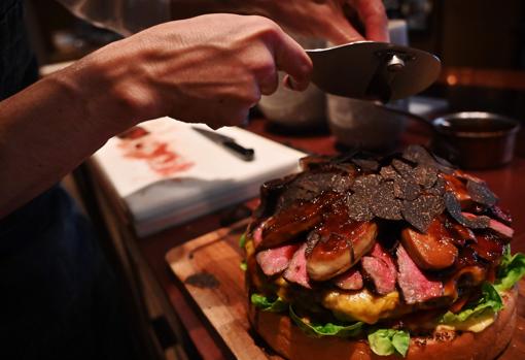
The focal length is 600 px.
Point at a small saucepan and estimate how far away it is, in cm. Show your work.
Location: (466, 136)
Edges: (365, 111), (512, 146)
Size in the image = √((512 - 365)² + (146 - 111)²) = 151 px
Physical size ≈ 21.0 cm
Distance from the camera = focal length · physical size / size in the image = 600 · 21.0 / 151 = 83.4 cm
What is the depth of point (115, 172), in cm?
91.9
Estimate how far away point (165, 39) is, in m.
0.53
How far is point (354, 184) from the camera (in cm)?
60.7
